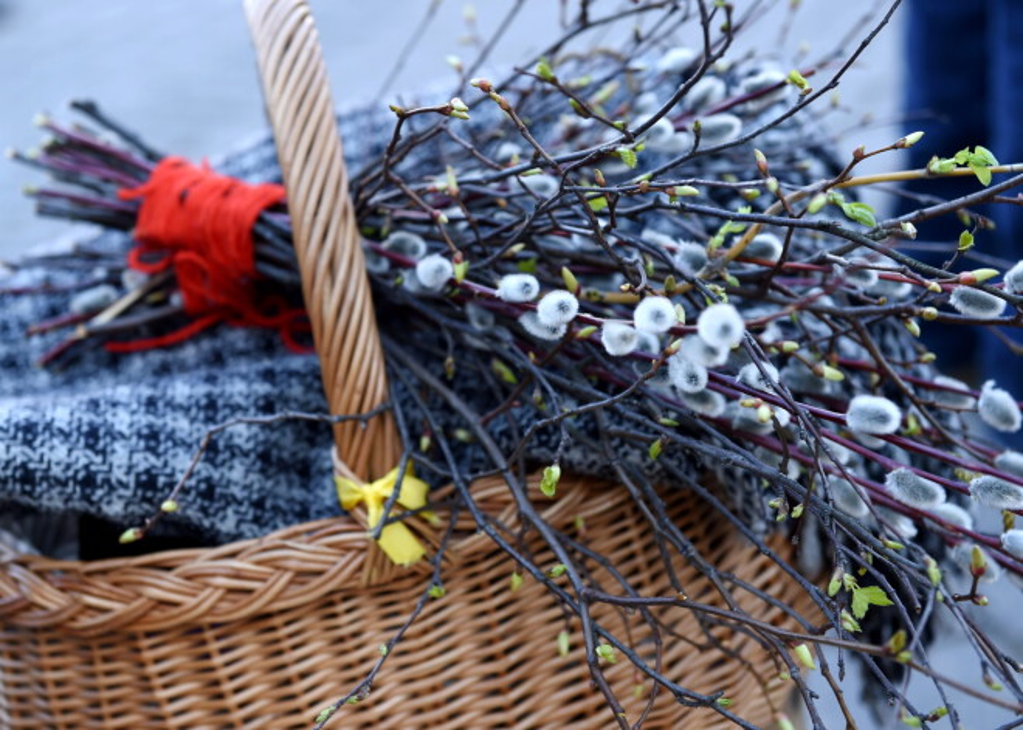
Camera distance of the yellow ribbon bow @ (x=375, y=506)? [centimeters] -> 69.8 centimetres
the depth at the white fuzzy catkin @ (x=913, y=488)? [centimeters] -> 61.8 centimetres
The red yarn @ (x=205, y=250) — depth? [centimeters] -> 78.7 centimetres
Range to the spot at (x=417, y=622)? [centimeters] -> 71.4 centimetres
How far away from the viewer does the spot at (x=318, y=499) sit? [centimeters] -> 77.4 centimetres
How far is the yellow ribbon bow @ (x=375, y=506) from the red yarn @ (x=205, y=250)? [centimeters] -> 16.9 centimetres
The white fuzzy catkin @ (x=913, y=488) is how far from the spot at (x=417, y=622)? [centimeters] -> 22.2 centimetres
